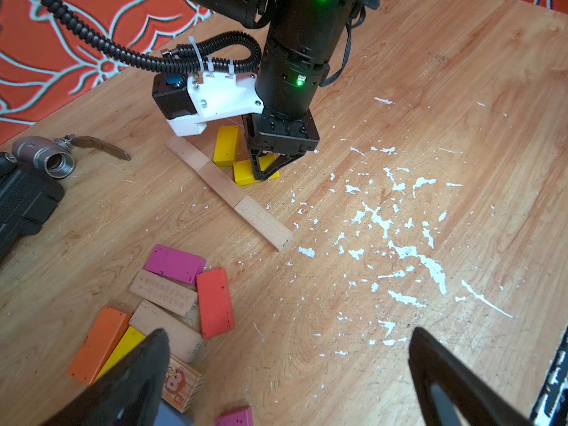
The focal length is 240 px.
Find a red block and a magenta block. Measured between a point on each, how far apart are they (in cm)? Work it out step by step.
Red block: pixel (215, 301), depth ≈ 24.9 cm
Magenta block: pixel (174, 263), depth ≈ 27.1 cm
Offset in the image plane ≈ 6.1 cm
Depth offset = 27.1 - 24.9 = 2.2 cm
Distance = sqrt(offset in the image plane^2 + depth offset^2) = sqrt(6.1^2 + 2.2^2) = 6.5 cm
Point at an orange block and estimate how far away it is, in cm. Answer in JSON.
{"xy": [98, 344], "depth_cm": 24.1}
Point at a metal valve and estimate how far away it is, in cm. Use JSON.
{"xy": [47, 159], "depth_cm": 32.0}
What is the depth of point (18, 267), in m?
0.30
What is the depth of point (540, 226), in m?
0.27
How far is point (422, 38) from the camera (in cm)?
43.6
